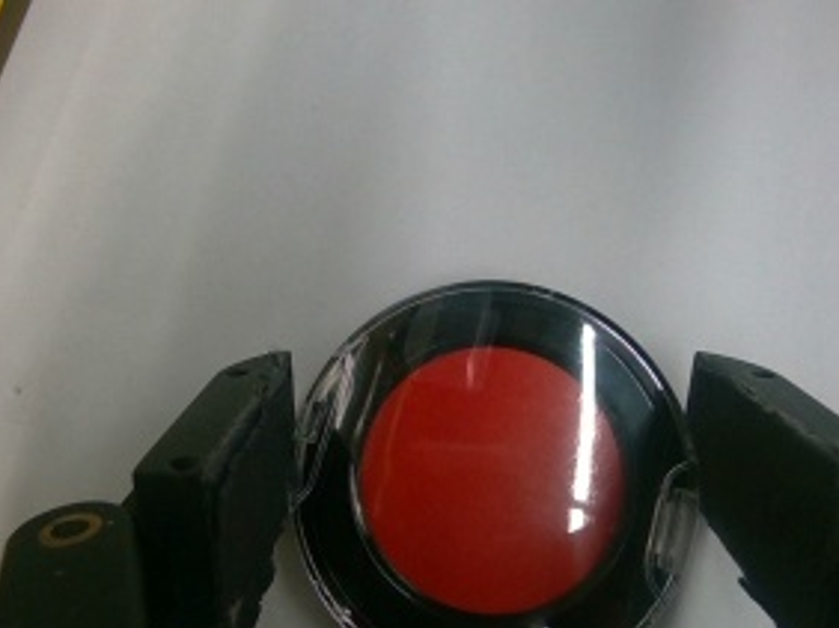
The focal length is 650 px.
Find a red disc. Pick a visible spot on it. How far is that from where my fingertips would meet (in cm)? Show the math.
Where the fingertips would meet: at (493, 394), depth ≈ 11.2 cm
Red disc: at (489, 465), depth ≈ 9.6 cm
Forward = object depth - fingertip depth = 9.6 - 11.2 = -1.6 cm
Right of the fingertips ≈ -0.2 cm
Down from the fingertips ≈ 1.0 cm
Distance = √(forward² + right² + down²) = √((-1.6)² + (-0.2)² + 1.0²) = 1.9 cm
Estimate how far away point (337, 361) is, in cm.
8.9
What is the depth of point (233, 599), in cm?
6.9
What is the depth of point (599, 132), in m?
0.119
